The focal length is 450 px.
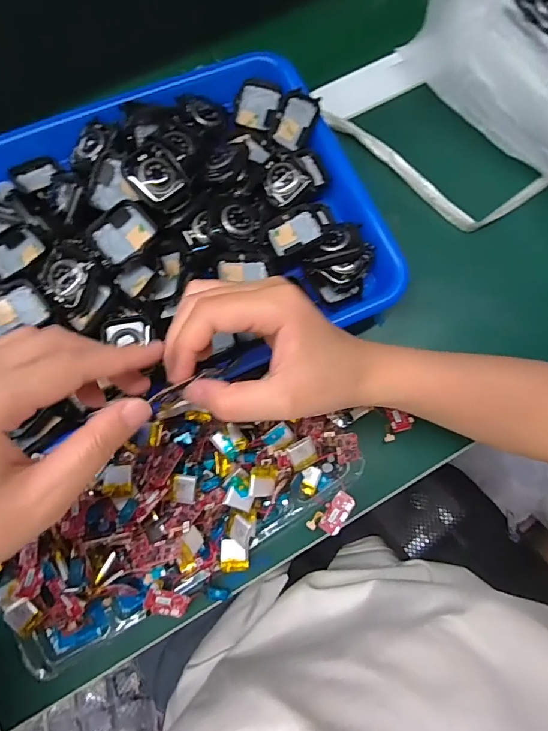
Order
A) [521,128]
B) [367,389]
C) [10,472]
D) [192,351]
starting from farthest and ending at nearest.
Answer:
[521,128], [367,389], [192,351], [10,472]

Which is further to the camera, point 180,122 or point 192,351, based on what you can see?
point 180,122

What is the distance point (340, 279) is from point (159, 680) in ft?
1.527

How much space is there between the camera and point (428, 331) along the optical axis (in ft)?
1.659

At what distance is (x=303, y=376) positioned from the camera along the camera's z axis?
0.231 m

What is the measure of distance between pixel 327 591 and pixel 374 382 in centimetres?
22.1

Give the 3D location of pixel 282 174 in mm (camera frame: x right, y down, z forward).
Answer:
(7, -146, 345)

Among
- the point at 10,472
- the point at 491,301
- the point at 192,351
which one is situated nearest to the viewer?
the point at 10,472

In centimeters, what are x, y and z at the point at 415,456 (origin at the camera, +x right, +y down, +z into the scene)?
(10.6, 6.9, 33.7)

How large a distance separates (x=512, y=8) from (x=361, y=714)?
1.606 ft

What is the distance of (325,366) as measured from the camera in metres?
0.240

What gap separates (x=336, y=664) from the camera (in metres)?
0.280

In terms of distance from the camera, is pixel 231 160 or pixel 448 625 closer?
pixel 448 625

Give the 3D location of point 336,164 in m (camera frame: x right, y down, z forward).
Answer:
(0.050, -0.159, 0.357)

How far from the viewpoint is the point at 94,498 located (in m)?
0.296

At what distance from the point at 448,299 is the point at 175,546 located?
37.4 centimetres

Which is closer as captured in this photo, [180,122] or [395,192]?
[180,122]

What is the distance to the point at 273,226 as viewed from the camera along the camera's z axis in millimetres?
345

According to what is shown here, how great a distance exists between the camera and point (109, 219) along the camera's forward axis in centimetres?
31.5

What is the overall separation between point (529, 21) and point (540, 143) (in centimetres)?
8.7

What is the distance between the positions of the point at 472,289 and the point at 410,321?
74mm

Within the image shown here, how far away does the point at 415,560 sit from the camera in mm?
416

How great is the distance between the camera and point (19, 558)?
0.977ft
